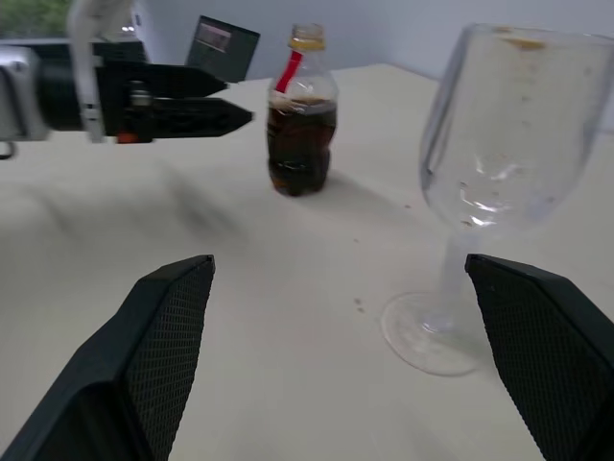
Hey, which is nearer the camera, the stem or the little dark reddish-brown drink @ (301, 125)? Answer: stem
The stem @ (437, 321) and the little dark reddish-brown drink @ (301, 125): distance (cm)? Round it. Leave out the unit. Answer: 20
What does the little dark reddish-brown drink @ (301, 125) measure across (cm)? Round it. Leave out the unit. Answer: 6
